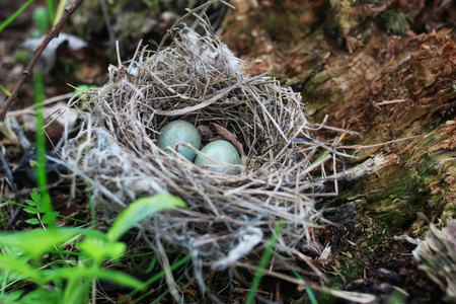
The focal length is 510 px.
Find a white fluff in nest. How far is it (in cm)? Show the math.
Pixel: (210, 53)
Edges: (179, 34), (239, 71)
Span in pixels = sqrt((239 - 179)^2 + (71 - 34)^2) = 70 px
Actual span ≈ 4.4 cm
Depth = focal length * actual span / span in pixels = 510 * 4.4 / 70 = 32.1 cm
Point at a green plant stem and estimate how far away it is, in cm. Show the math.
Pixel: (42, 145)
Edges: (38, 70), (50, 226)
Span in pixels = sqrt((50 - 38)^2 + (226 - 70)^2) = 156 px
Actual span ≈ 7.2 cm
Depth = focal length * actual span / span in pixels = 510 * 7.2 / 156 = 23.5 cm
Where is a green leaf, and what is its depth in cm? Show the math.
Pixel: (93, 275)
Edges: (45, 271), (143, 284)
Span in pixels = sqrt((143 - 45)^2 + (284 - 271)^2) = 99 px
Actual span ≈ 3.9 cm
Depth = focal length * actual span / span in pixels = 510 * 3.9 / 99 = 20.1 cm
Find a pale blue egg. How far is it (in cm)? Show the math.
Pixel: (220, 157)
Edges: (198, 155), (240, 160)
Span in pixels = sqrt((240 - 198)^2 + (160 - 155)^2) = 42 px
Actual span ≈ 2.5 cm
Depth = focal length * actual span / span in pixels = 510 * 2.5 / 42 = 30.4 cm
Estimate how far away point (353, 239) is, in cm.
28.1
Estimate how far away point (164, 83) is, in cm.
31.3
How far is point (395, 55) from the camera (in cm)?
35.5
